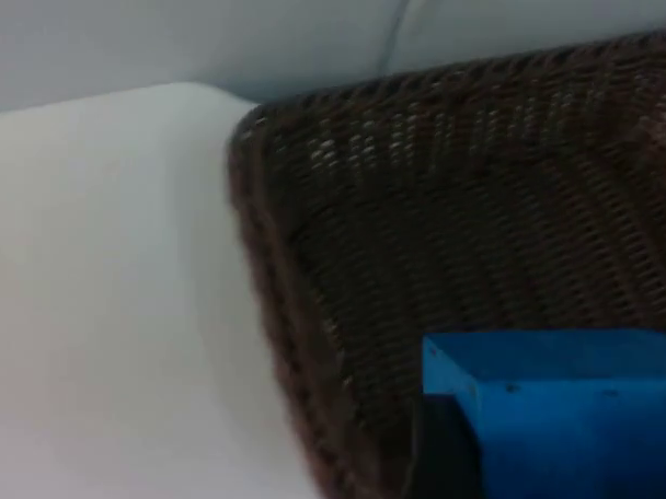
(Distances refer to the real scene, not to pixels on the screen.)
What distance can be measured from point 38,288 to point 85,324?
0.030m

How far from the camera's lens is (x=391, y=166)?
14.12 inches

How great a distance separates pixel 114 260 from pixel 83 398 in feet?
0.229

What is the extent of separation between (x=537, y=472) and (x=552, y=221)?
29.6cm

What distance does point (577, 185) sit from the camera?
15.35 inches

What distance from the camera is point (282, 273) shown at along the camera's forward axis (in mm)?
278

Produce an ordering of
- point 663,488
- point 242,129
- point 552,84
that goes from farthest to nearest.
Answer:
point 552,84 → point 242,129 → point 663,488

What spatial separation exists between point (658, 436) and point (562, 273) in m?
0.276

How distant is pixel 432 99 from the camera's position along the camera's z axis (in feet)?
1.088

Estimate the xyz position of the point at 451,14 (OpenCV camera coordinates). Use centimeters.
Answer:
(7.4, -14.6, 42.1)

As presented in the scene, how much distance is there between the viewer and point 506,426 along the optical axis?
0.100 metres

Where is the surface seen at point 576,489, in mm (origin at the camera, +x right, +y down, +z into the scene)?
(36, 35, 99)

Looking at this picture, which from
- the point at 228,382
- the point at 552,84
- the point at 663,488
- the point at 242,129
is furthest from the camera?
the point at 552,84

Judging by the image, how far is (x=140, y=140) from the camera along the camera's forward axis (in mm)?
372

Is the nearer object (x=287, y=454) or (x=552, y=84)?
(x=287, y=454)

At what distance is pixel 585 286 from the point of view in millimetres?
363

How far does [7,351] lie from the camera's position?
12.44 inches

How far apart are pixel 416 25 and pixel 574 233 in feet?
0.523

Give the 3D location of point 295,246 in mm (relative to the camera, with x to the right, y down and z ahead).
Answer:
(-19, -1, 340)

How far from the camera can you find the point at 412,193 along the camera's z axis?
37.1cm

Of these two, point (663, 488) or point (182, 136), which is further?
point (182, 136)

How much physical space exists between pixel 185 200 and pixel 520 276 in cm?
18.4

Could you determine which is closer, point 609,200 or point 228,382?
point 228,382
